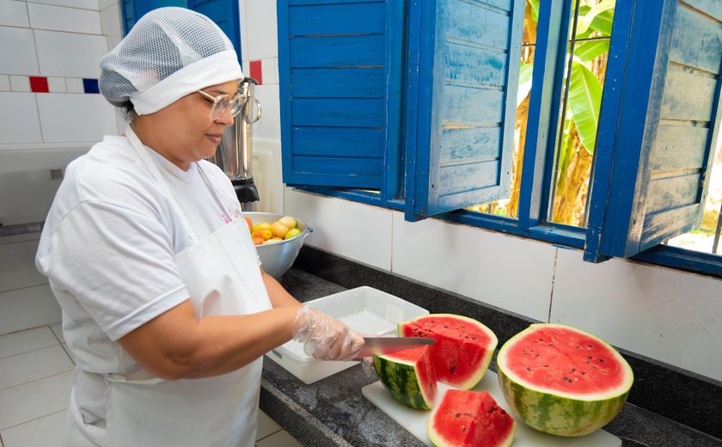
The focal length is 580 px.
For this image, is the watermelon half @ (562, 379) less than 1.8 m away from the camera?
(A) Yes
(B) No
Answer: (A)
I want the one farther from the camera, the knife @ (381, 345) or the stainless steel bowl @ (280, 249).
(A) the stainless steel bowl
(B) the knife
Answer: (A)
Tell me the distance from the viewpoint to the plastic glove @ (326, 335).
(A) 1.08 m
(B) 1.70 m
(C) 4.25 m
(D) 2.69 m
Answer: (A)
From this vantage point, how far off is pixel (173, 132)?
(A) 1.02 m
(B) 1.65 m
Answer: (A)
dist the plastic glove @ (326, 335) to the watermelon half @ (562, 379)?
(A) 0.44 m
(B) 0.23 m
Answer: (A)
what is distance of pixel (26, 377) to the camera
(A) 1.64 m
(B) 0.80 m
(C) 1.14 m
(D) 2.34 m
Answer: (D)
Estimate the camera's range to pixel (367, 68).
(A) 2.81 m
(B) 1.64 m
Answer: (B)
